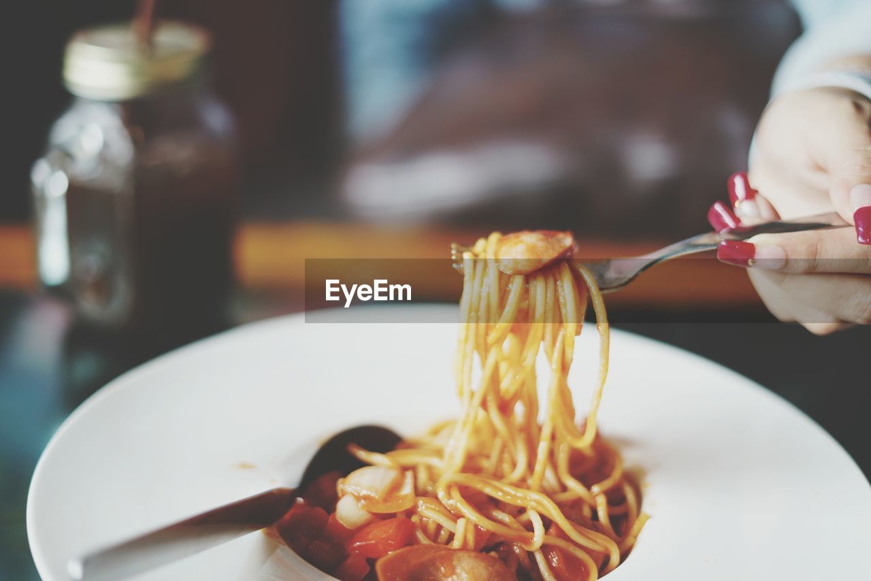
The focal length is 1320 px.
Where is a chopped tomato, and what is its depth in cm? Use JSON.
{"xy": [382, 537], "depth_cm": 50.3}
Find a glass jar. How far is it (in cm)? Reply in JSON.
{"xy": [139, 184], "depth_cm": 60.9}
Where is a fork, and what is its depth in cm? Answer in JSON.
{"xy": [694, 244], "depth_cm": 49.1}
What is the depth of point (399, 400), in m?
0.58
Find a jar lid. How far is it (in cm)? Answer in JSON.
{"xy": [131, 61], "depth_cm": 59.5}
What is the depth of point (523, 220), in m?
0.90
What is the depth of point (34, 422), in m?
0.58
